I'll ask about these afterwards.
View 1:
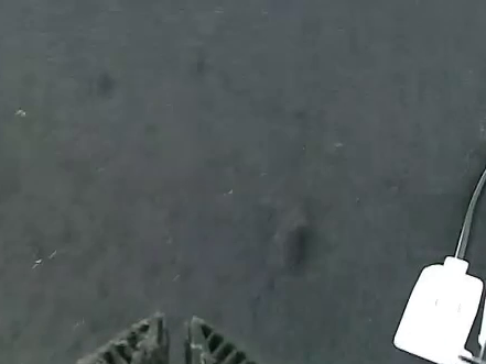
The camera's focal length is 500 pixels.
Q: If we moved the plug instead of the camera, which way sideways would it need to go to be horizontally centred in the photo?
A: left
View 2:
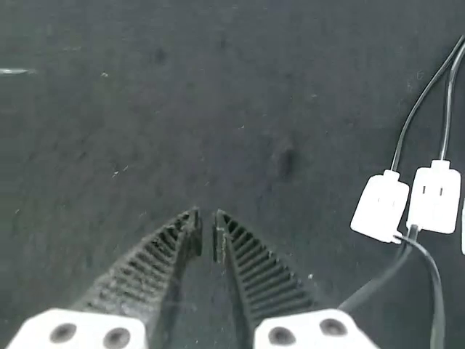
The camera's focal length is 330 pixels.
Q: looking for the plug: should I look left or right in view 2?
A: right
